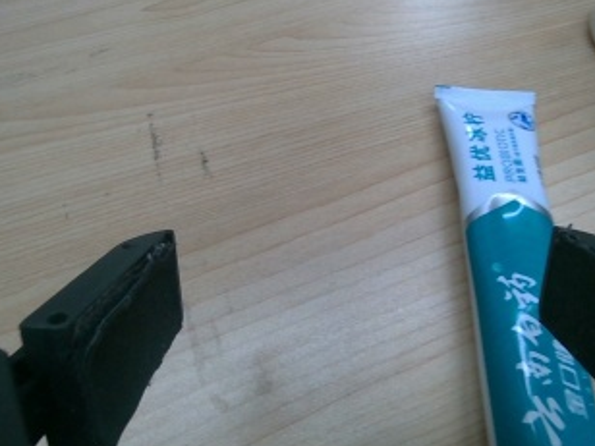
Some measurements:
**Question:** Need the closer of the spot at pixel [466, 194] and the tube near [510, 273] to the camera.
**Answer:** The tube near [510, 273] is closest.

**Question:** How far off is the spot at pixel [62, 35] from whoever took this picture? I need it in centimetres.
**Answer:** I'd estimate 24.3 centimetres.

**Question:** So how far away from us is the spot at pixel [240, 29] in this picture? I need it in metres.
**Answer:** Roughly 0.235 metres from the viewpoint.

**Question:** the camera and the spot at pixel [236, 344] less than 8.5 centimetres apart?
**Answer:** No

